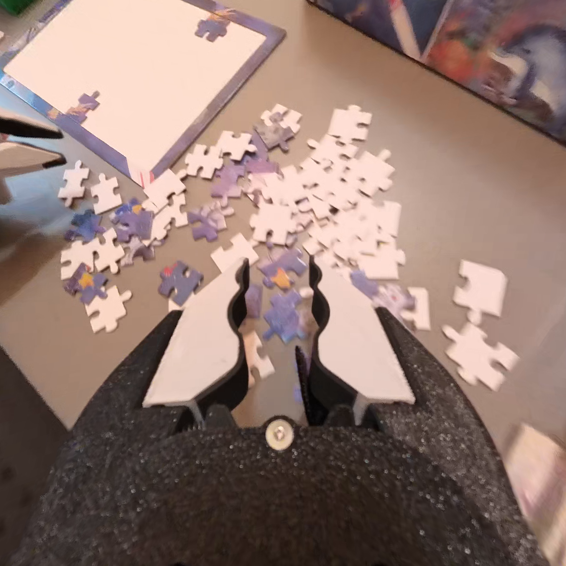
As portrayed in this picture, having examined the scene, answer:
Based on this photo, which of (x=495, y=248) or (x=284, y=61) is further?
(x=284, y=61)

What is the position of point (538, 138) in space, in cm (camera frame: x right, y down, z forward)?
(19.7, -11.2, 18.4)

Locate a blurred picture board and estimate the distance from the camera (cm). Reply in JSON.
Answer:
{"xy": [545, 459], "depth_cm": 13.8}

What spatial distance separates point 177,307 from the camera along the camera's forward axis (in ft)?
0.624

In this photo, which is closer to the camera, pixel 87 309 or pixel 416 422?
pixel 416 422

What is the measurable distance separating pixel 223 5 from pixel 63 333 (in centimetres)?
37.5

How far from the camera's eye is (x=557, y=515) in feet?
0.431

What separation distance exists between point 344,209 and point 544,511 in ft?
0.713

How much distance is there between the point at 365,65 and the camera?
0.725 feet

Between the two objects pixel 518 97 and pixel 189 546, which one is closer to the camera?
pixel 189 546

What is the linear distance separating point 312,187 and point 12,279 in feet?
0.931

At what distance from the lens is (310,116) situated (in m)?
0.216

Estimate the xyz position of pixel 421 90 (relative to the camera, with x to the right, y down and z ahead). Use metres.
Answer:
(0.121, -0.168, 0.207)

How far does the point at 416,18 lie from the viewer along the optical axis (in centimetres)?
19.5

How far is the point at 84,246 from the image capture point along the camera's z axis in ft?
0.704

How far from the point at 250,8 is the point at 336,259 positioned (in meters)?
0.299

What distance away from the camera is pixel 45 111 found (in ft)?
0.860

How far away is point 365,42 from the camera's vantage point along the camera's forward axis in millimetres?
227
